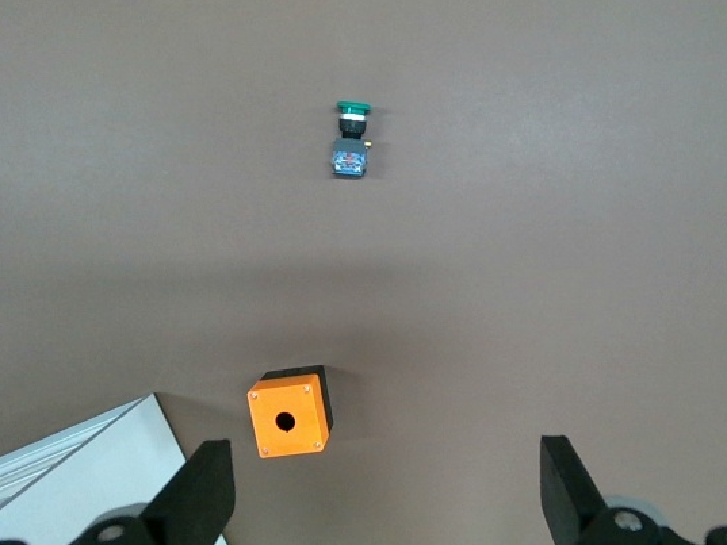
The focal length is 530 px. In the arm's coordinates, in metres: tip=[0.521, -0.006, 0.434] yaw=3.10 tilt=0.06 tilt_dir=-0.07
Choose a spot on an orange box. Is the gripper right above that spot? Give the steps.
Orange box: at (290, 406)
Where the gripper would land: (430, 264)
Offset right in the picture: about -0.151 m
Offset up in the picture: about -0.145 m
Picture right, in the arm's axes = (cos(yaw), sin(yaw)) = (cos(3.10), sin(3.10)) = (-0.999, 0.042)
Picture up, in the arm's axes = (-sin(yaw), cos(yaw)) = (-0.042, -0.999)
Move = offset right * picture right + offset up * picture up = -0.151 * (-0.999, 0.042) + (-0.145) * (-0.042, -0.999) = (0.157, 0.139) m
New position = tip + move = (0.521, -0.006) + (0.157, 0.139) = (0.678, 0.133) m
Length of the move = sqrt(0.157^2 + 0.139^2) = 0.210 m
Lined up (within 0.02 m)? 0.210 >= 0.02, so no
